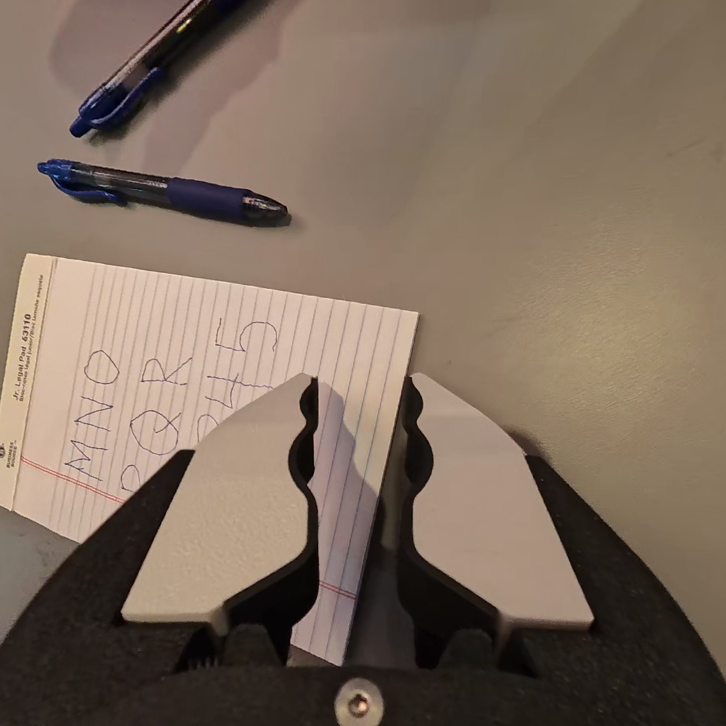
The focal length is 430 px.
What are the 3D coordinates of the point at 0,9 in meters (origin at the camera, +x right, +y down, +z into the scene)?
(-0.195, -0.186, 0.252)

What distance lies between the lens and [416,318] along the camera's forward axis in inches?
5.90

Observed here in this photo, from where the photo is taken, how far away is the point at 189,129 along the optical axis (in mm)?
195

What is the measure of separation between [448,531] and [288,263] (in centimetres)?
12.6

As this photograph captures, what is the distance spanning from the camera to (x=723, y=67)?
12.8 cm

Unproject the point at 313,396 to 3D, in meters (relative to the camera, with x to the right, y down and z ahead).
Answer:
(-0.014, 0.011, 0.122)

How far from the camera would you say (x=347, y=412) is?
155 mm

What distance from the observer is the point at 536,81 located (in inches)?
5.74

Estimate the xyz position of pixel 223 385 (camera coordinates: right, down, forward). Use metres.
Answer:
(-0.057, 0.011, 0.174)

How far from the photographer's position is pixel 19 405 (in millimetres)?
217

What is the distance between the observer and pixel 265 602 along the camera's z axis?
0.063 m

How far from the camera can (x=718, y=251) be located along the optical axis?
0.401ft

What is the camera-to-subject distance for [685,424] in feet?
0.391

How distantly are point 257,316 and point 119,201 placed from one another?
9.2cm
